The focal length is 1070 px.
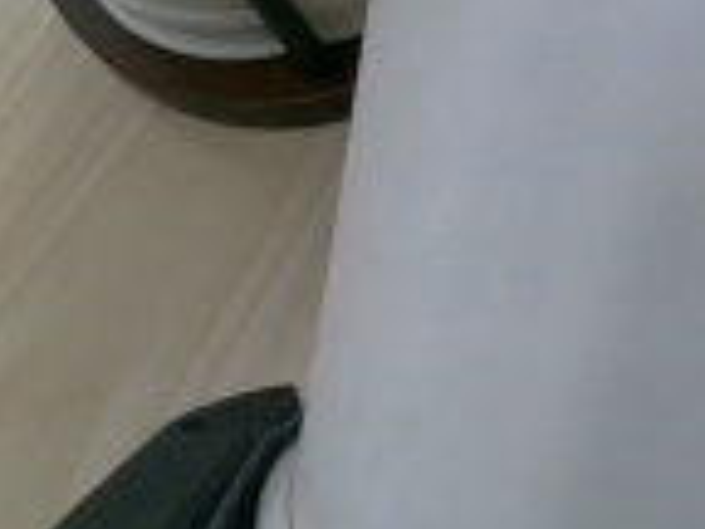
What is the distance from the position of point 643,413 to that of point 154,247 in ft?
0.606

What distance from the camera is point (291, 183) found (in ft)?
0.760

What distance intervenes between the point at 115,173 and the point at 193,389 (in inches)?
1.98

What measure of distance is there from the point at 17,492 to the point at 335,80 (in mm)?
102

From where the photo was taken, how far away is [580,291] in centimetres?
5.9

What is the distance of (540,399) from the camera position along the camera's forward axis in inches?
2.38

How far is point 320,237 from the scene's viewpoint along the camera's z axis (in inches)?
8.91

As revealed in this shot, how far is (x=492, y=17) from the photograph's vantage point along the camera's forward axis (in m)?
0.063

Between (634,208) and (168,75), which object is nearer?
(634,208)

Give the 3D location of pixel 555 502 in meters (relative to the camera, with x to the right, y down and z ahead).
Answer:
(0.012, 0.014, 0.060)

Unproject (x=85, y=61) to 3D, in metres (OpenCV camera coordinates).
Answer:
(-0.054, -0.042, 0.252)

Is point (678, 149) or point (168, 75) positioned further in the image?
point (168, 75)

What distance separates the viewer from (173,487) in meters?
0.082

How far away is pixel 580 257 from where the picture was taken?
59mm

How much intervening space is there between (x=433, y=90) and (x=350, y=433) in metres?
0.023

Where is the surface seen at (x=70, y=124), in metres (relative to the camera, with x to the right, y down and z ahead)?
(-0.057, -0.028, 0.247)

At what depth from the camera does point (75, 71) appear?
0.252 meters

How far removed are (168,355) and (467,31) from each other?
0.170 m

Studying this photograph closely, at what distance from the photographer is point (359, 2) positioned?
0.701ft
